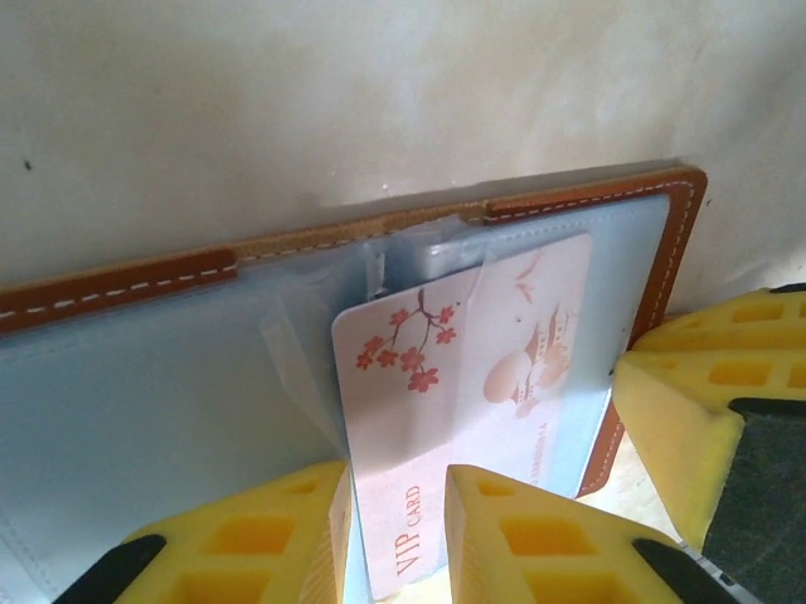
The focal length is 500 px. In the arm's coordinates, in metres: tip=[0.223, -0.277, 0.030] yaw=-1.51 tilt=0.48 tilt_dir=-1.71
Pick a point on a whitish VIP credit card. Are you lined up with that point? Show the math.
Whitish VIP credit card: at (428, 390)
Going straight down, the gripper lands at: (385, 464)
Error right in the image ≈ 0.010 m
Error up in the image ≈ 0.015 m
Image right, in the arm's axes = (cos(yaw), sin(yaw)) = (cos(-1.51), sin(-1.51)) = (0.061, -0.998)
Image up, in the arm's axes = (-sin(yaw), cos(yaw)) = (0.998, 0.061)
Move = error right × image right + error up × image up = 0.010 × (0.061, -0.998) + 0.015 × (0.998, 0.061) = (0.016, -0.009) m
Goal = tip + move = (0.223, -0.277) + (0.016, -0.009) = (0.239, -0.286) m
Length of the move = √(0.016² + (-0.009)²) = 0.018 m
Lined up (within 0.02 m)? 0.018 < 0.02, so yes
